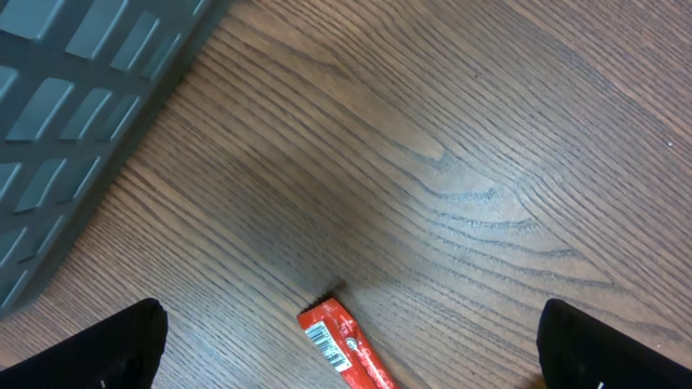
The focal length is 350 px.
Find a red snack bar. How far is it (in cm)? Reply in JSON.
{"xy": [328, 323], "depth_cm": 21.5}
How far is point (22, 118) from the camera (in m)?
0.12
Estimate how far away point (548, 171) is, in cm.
21.0
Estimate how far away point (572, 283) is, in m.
0.22
